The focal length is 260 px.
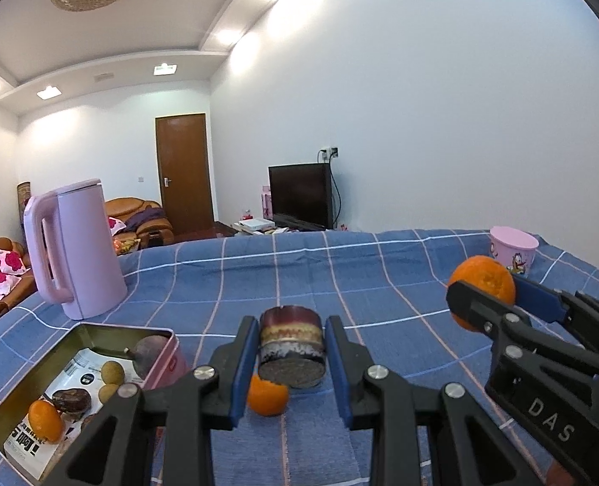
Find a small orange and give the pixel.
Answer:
(45, 420)

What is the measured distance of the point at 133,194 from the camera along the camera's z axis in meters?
3.469

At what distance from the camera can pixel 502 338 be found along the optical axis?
7.2 centimetres

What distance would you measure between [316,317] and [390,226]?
1440 millimetres

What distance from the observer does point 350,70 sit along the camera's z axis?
139.4 cm

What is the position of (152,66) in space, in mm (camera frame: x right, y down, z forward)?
(-2105, -2637, 2677)

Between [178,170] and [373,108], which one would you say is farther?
[178,170]

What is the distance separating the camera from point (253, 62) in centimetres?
238.8

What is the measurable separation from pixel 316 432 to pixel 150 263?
415 mm

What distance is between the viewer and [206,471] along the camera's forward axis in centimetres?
3.8

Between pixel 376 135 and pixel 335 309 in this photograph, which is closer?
pixel 335 309

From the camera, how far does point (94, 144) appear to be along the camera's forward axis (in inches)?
114.68

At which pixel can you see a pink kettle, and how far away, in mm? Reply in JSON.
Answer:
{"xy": [72, 248], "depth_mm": 278}

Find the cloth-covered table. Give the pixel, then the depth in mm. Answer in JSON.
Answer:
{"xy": [341, 273], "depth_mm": 411}

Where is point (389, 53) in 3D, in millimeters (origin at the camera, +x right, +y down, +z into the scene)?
(518, -1090, 1126)

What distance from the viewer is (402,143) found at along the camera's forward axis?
4.129 feet

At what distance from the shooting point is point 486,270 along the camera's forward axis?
0.118 meters

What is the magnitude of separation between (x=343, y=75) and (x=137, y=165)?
11.410ft

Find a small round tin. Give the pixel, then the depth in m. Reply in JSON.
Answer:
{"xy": [291, 345], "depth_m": 0.106}

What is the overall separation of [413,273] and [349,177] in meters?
1.351

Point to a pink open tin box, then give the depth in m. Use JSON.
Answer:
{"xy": [87, 337], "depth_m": 0.217}
